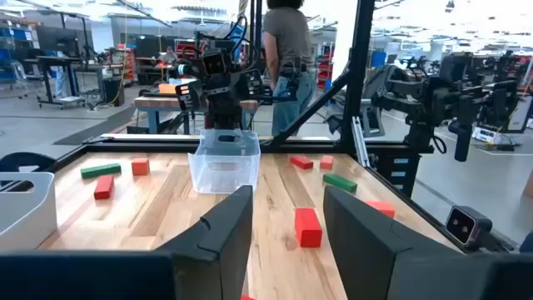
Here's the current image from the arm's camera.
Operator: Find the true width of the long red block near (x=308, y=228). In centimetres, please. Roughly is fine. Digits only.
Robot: 4
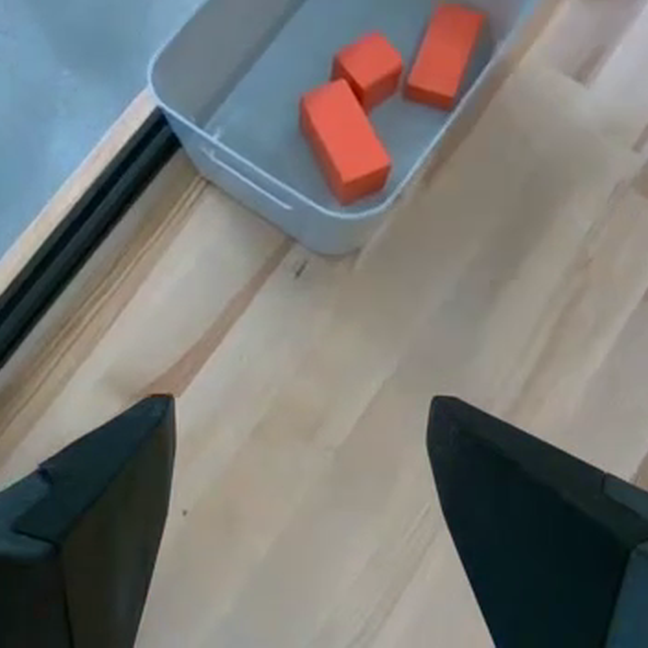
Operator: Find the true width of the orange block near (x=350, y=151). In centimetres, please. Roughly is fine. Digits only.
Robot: 3
